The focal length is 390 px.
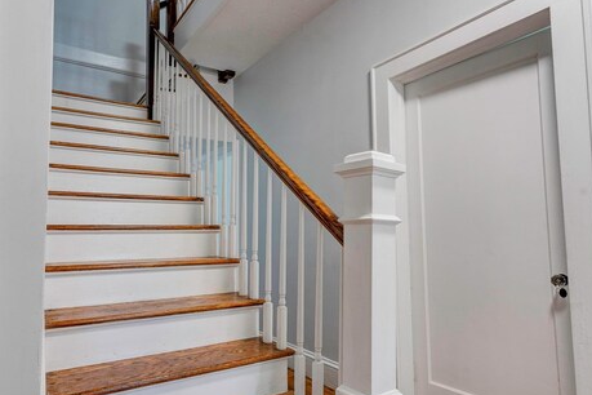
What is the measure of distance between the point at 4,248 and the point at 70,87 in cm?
440

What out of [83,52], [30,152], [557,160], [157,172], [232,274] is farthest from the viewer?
[83,52]

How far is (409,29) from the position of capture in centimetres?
218

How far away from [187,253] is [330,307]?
0.98m

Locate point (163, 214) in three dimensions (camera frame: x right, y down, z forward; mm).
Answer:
(-784, 104, 2263)

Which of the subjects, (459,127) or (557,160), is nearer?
(557,160)

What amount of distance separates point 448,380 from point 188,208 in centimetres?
171

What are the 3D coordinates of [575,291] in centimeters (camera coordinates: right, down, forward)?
(106, 36, 153)

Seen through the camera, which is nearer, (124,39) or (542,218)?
(542,218)

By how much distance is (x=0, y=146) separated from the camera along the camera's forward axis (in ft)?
1.48

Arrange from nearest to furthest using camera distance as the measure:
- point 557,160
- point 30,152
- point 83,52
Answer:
point 30,152 < point 557,160 < point 83,52

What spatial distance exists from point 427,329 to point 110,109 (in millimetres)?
2819

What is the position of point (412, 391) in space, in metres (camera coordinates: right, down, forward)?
(0.62, 1.05, 2.11)

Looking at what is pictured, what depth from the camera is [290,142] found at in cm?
304

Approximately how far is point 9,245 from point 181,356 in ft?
4.12

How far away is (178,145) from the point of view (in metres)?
2.82

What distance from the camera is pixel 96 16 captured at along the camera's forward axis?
436 centimetres

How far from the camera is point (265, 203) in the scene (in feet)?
10.9

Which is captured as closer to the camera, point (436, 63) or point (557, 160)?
point (557, 160)

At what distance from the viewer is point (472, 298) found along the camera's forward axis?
195cm

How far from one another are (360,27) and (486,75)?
0.86 metres

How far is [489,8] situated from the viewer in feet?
6.00

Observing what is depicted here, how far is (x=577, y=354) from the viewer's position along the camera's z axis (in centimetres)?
151
